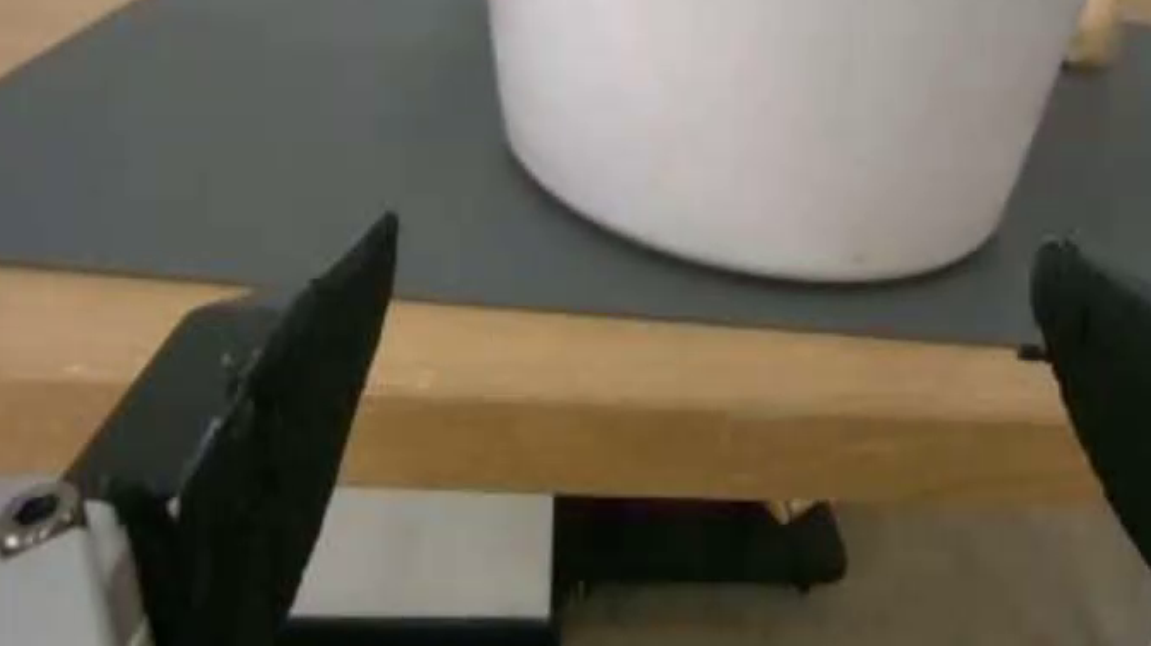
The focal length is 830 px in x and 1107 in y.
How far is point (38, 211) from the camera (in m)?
0.249
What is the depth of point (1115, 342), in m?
0.107
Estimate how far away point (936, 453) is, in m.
0.220
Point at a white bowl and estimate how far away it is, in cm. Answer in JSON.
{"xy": [782, 23], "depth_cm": 21.5}
